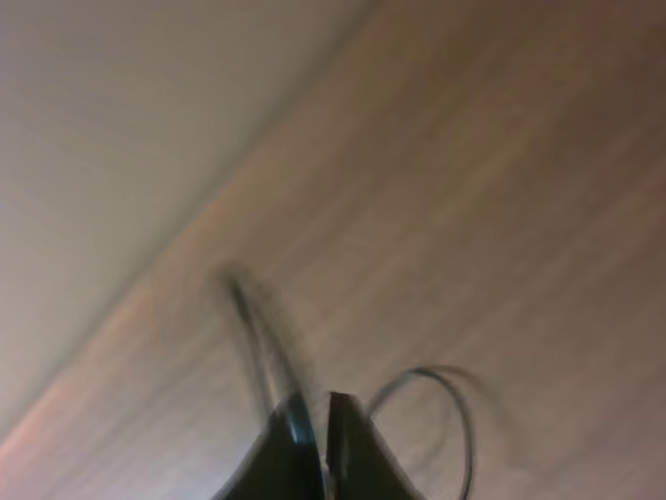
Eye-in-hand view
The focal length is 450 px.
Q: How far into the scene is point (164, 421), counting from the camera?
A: roughly 0.371 m
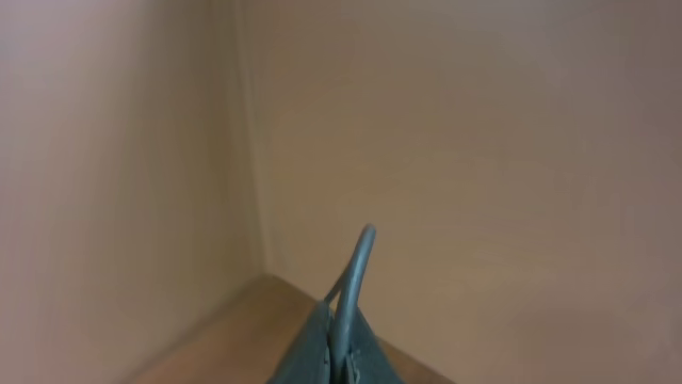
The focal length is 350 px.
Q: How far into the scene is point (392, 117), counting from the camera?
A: roughly 0.468 m
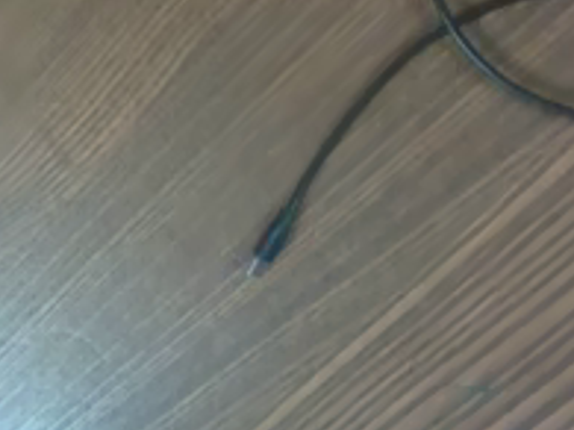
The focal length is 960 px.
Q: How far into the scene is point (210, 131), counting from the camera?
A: roughly 0.383 m
